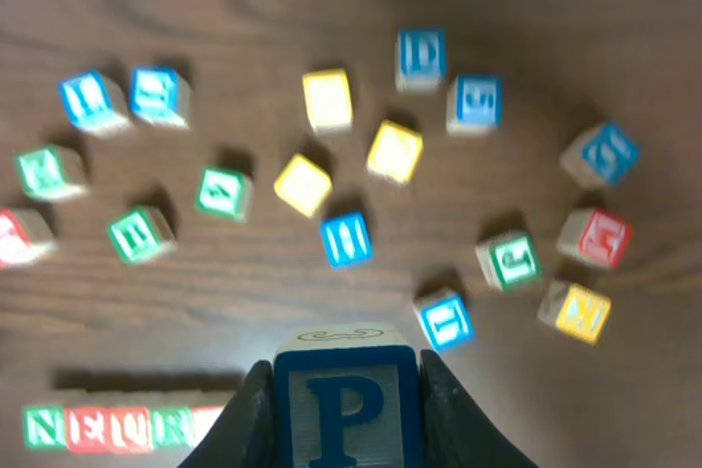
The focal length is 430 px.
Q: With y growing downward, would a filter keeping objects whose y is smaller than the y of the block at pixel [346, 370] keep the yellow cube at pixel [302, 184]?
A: yes
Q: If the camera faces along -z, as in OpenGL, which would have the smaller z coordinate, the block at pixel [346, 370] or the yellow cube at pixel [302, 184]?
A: the yellow cube
